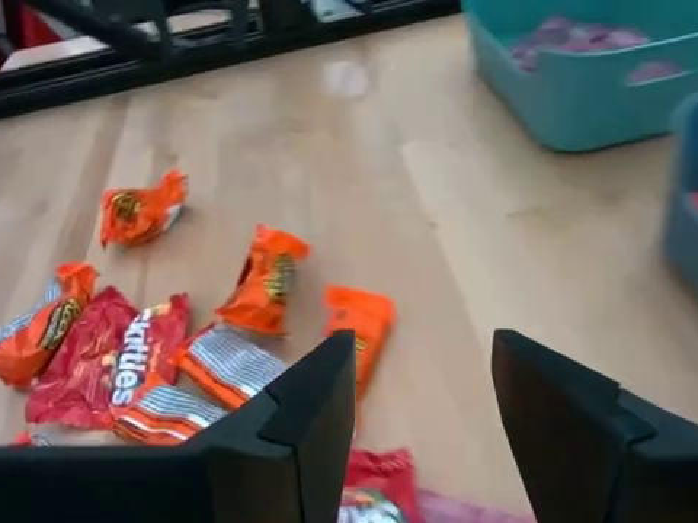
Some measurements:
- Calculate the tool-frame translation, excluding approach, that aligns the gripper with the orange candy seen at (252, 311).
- 7.8 cm to the left; 5.3 cm down
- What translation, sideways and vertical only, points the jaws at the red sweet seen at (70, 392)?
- 17.1 cm to the left; 9.0 cm down
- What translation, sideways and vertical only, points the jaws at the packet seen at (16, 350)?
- 20.8 cm to the left; 7.6 cm down
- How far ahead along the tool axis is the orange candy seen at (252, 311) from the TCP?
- 12.4 cm
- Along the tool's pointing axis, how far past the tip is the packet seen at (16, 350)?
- 12.3 cm
